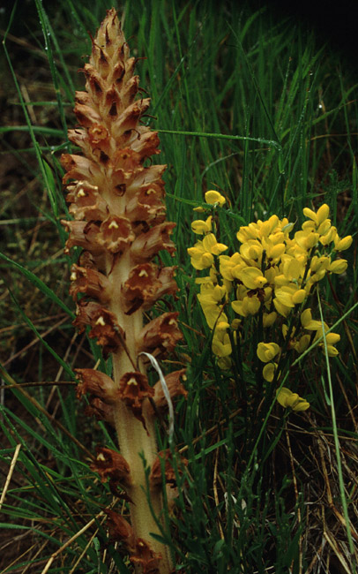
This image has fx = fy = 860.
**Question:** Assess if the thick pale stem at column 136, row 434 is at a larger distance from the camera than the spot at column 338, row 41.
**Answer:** No

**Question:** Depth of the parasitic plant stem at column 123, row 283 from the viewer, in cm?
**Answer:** 57.4 cm

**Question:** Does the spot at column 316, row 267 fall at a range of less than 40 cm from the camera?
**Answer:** No

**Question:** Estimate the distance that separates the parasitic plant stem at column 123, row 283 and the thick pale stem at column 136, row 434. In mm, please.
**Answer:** 100 mm

